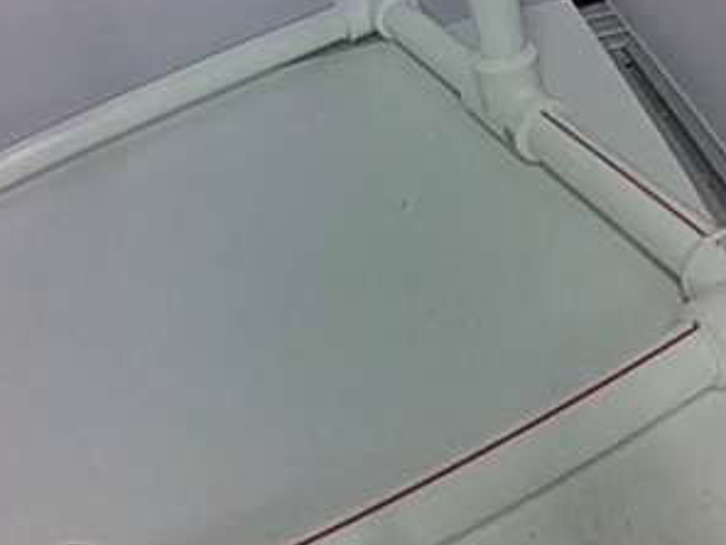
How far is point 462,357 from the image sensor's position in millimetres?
337

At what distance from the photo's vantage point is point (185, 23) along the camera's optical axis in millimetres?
591

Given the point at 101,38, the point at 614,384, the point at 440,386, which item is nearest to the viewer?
the point at 614,384

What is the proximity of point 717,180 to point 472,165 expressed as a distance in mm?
129

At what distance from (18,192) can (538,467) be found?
41.3cm

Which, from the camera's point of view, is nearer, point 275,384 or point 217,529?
point 217,529

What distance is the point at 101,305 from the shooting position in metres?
0.423

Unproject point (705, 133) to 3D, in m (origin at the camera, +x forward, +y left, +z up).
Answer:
(0.429, -0.186, 0.074)

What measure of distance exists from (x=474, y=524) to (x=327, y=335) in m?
0.123

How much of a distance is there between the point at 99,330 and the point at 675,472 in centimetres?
27.6

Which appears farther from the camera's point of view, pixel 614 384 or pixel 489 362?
pixel 489 362

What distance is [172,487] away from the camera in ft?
1.060

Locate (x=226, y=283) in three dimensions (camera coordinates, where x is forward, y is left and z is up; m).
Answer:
(0.411, 0.067, -0.006)

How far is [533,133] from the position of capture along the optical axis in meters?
0.403

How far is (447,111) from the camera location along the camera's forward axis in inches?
18.90

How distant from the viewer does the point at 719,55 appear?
38.7cm

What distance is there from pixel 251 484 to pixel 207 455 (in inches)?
1.02

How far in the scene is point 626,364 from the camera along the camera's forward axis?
0.309 metres

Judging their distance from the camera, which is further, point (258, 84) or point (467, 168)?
point (258, 84)

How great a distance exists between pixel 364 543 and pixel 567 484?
0.072 m

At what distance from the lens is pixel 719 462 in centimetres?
26.7

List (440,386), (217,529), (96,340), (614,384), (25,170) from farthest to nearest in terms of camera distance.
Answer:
(25,170) → (96,340) → (440,386) → (217,529) → (614,384)

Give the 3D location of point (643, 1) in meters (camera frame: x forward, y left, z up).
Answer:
(0.490, -0.176, 0.169)
